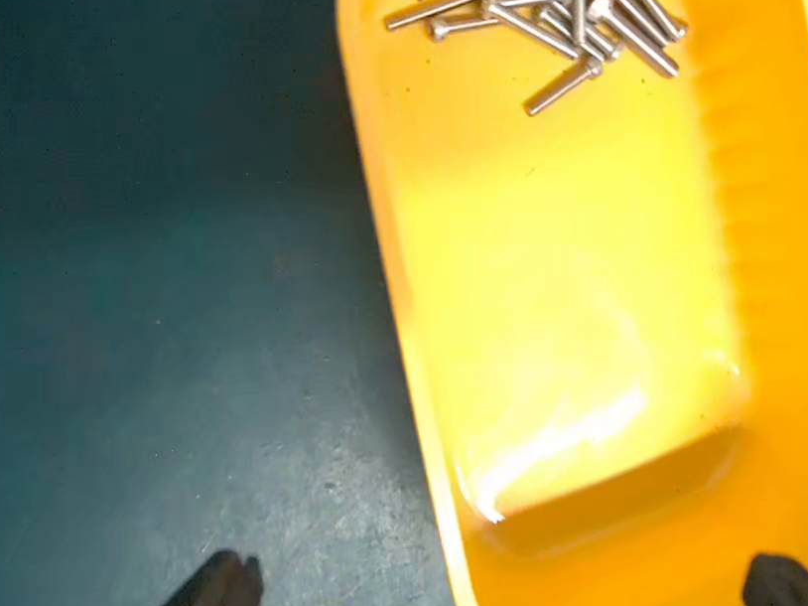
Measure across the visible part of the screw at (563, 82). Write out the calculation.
Actual size ≈ 3.5 cm
Edges: (524, 107), (600, 60)
Size in pixels = sqrt((600 - 524)^2 + (107 - 60)^2) = 89 px
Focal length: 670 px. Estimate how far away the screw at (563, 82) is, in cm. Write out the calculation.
Depth = focal length * actual size / size in pixels = 670 * 3.5 / 89 = 26.3 cm
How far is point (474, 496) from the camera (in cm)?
25.3
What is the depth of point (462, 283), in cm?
25.2
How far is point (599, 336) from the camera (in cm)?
26.9
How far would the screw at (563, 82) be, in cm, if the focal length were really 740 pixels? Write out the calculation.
Depth = focal length * actual size / size in pixels = 740 * 3.5 / 89 = 29.1 cm
